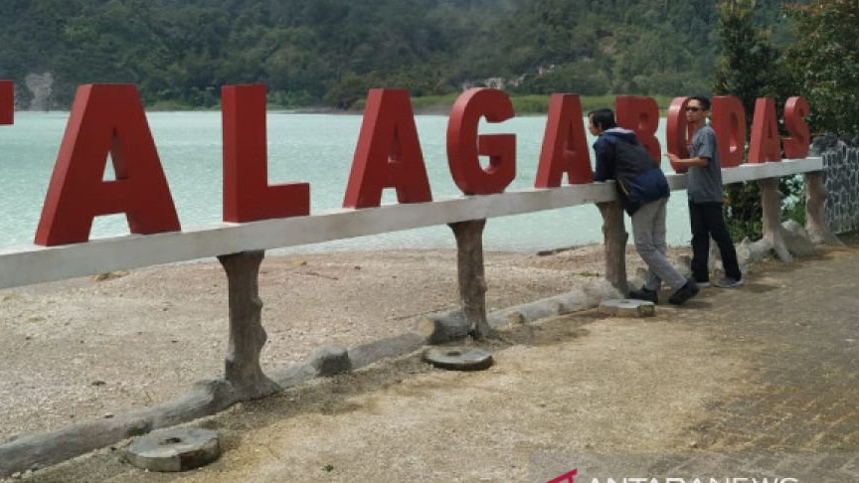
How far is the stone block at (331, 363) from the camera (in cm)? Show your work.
Edges: (310, 361), (351, 361)
True size ≈ 28.8 cm
Size in pixels = 351 - 310 = 41 px
Focal length ≈ 910 px
Depth = focal length · true size / size in pixels = 910 · 28.8 / 41 = 639.2 cm
